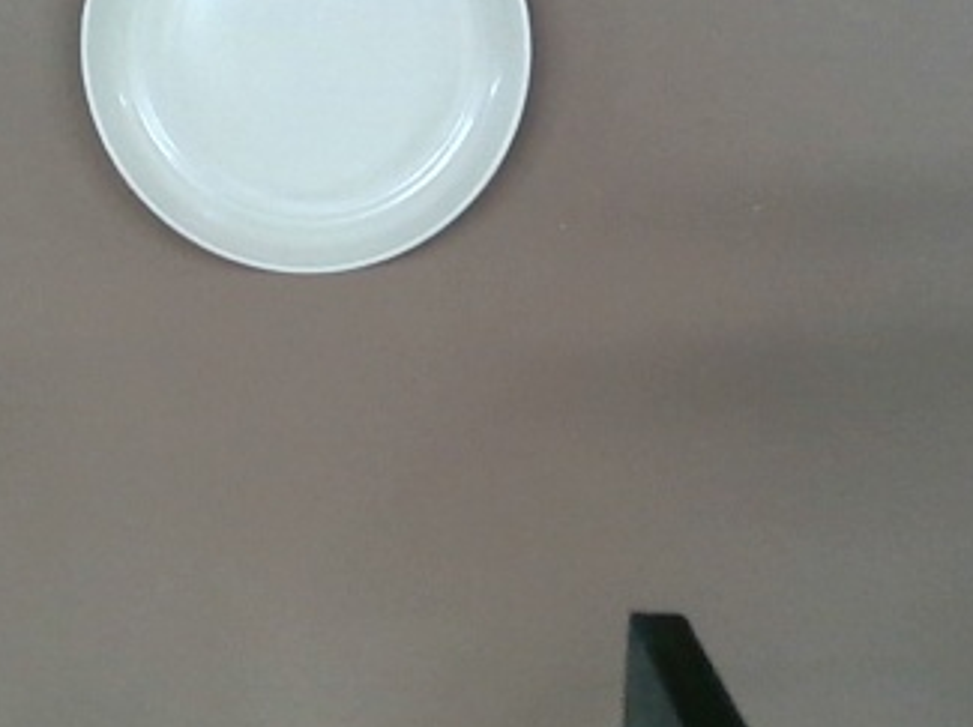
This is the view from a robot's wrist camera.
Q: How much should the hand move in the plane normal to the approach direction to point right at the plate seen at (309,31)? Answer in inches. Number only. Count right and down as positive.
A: (-0.6, -4.0)
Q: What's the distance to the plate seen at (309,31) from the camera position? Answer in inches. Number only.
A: 20.8
